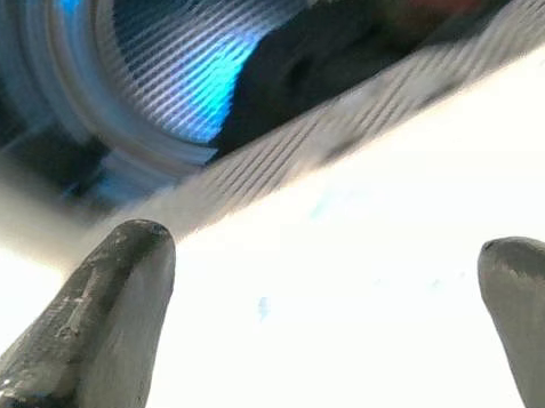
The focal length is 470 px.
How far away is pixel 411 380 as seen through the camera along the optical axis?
0.561 feet

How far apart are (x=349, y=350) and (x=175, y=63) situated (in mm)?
583

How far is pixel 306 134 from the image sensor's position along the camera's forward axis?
0.836ft

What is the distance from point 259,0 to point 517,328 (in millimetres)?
665

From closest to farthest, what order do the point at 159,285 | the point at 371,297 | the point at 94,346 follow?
the point at 94,346
the point at 159,285
the point at 371,297

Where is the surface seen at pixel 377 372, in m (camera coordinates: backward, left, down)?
(-0.175, -0.040, 0.064)

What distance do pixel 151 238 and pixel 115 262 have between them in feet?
0.049

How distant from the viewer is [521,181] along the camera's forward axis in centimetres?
19.2

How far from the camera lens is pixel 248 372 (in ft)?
0.604

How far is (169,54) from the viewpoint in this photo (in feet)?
2.206

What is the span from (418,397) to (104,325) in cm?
14.1

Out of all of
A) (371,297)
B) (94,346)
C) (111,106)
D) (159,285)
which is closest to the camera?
(94,346)

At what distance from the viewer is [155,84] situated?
676 millimetres

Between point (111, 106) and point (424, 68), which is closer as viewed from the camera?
point (424, 68)

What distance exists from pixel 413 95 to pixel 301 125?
0.064 metres

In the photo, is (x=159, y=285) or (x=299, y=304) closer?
(x=159, y=285)

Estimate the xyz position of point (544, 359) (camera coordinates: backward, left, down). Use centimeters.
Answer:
(-7.5, -4.5, 2.5)

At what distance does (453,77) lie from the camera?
23.3 centimetres

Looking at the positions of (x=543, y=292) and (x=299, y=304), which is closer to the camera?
(x=543, y=292)

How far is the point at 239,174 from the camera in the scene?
25.6cm

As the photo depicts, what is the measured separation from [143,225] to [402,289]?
0.122 meters

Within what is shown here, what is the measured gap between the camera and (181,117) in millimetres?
678

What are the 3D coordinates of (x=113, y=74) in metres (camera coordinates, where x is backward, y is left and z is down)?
(-0.663, 0.225, -0.183)
